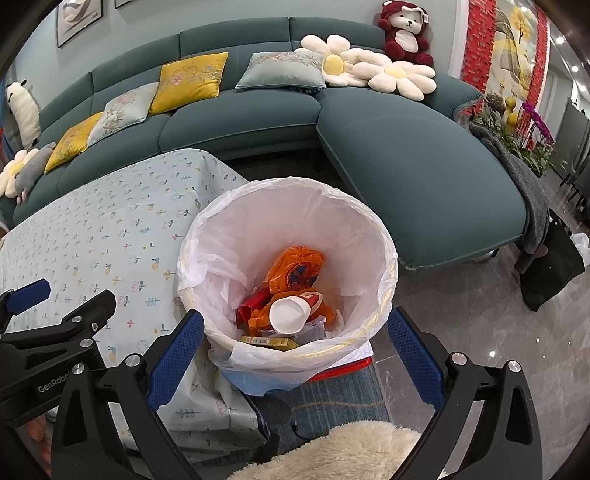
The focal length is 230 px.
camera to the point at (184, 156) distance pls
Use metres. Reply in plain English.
The point at (184, 156) is at a depth of 0.447 metres.
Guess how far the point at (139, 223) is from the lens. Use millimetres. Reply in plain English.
The point at (139, 223) sits 314 millimetres from the camera.
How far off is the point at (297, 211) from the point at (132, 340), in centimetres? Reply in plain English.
The Euclidean distance from the point at (132, 340) to the point at (297, 211) measures 29.4 centimetres.
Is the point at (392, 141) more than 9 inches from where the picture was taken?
Yes
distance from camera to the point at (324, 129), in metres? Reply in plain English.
The point at (324, 129) lies at roughly 0.774 metres from the camera.
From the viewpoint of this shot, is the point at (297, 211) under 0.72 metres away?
Yes
